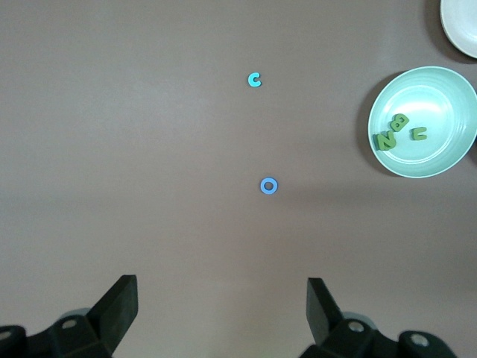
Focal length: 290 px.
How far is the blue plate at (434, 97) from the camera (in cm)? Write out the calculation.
Actual size ≈ 19.6 cm
Opposite edges: (422, 67), (422, 177)
Size in the image = 177 - 67 = 110 px
Distance = focal length * actual size / size in the image = 290 * 19.6 / 110 = 51.7 cm
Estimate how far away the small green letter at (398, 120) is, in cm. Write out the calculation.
Actual size ≈ 3.2 cm
Opposite edges: (392, 128), (404, 115)
Size in the image = sqrt((404 - 392)^2 + (128 - 115)^2) = 18 px
Distance = focal length * actual size / size in the image = 290 * 3.2 / 18 = 51.6 cm
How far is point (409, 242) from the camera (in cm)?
59.2
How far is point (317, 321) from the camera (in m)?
0.129
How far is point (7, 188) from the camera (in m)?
0.593
